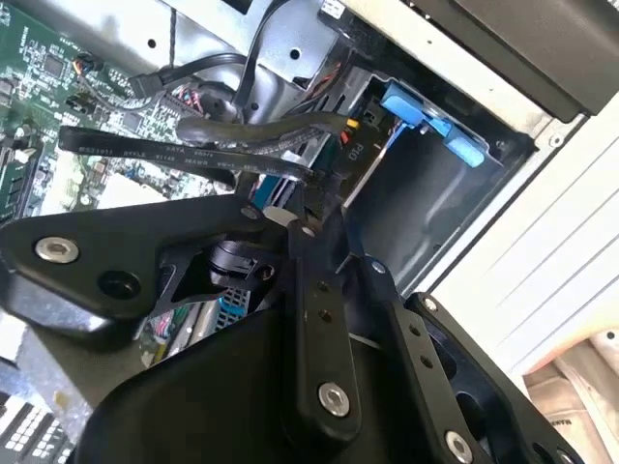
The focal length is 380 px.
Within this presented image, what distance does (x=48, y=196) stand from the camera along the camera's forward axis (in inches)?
11.90

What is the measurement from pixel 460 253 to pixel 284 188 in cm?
9.7

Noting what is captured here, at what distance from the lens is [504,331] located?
1.324ft

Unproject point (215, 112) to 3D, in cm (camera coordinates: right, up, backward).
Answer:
(-6.8, 8.6, -27.8)

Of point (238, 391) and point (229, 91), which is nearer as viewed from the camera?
point (238, 391)

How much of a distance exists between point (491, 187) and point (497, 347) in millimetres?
320

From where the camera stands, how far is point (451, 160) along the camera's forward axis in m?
0.205

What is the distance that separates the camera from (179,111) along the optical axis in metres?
0.273

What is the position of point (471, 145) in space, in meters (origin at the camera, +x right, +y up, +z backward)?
(0.063, 0.033, -0.148)

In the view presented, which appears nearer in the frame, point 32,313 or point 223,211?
point 32,313

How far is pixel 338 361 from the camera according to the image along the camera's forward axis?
73 millimetres

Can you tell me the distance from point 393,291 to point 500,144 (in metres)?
0.088

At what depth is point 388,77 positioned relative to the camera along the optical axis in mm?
145

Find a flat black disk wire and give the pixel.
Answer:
(193, 155)

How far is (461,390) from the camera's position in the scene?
9.6 centimetres

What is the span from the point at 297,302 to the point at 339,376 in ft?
0.066

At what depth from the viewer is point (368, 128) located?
0.481ft
